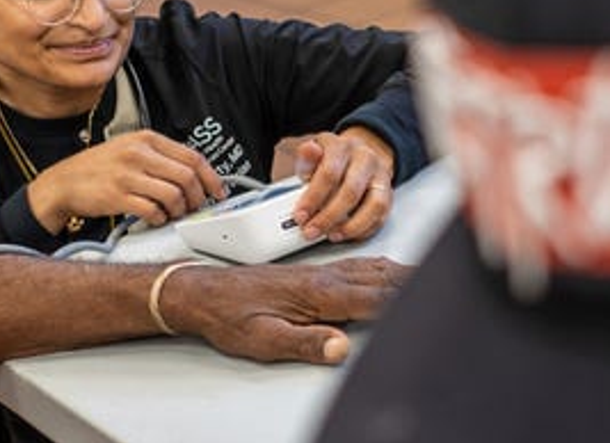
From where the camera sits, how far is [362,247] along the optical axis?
1.61 meters

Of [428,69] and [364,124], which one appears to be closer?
[428,69]

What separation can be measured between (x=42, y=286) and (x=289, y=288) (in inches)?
8.9

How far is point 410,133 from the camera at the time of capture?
178 centimetres

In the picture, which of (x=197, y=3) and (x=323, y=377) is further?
(x=197, y=3)

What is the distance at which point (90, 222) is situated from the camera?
1.83m

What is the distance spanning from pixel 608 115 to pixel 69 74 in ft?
4.85

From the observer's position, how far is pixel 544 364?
1.65ft

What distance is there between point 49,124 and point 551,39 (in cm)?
154

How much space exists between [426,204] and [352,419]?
118cm

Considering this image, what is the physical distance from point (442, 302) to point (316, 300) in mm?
888

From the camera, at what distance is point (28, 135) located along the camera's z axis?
1.95 m

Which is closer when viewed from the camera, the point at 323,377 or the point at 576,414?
the point at 576,414

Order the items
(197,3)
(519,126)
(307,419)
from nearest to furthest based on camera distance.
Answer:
1. (519,126)
2. (307,419)
3. (197,3)

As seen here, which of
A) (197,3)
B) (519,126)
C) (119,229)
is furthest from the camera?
(197,3)

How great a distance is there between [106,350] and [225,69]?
1.98ft

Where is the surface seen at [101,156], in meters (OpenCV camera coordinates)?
(-0.20, -0.06, 1.74)

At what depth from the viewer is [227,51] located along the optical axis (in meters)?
2.03

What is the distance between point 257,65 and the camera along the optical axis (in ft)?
6.68

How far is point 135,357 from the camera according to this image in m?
1.47

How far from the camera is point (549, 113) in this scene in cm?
47

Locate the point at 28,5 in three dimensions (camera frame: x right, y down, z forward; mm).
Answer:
(-289, -226, 1878)

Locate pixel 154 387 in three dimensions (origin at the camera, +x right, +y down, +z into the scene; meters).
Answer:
(-0.12, 0.13, 1.40)
